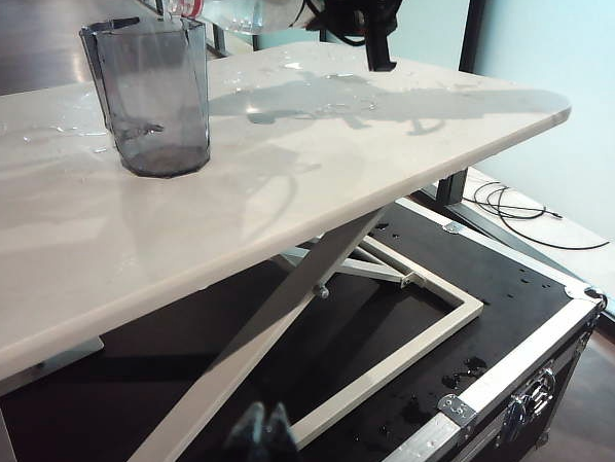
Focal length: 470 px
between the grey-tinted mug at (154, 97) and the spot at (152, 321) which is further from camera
Looks like the spot at (152, 321).
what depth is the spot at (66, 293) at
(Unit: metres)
About 0.247 m from the camera.
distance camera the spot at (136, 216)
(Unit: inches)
Maybe 12.3 in.
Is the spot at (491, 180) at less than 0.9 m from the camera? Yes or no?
No
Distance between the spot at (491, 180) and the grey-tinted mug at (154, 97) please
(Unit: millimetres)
About 1677 mm apart.
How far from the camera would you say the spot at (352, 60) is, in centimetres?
Approximately 70.5 cm.
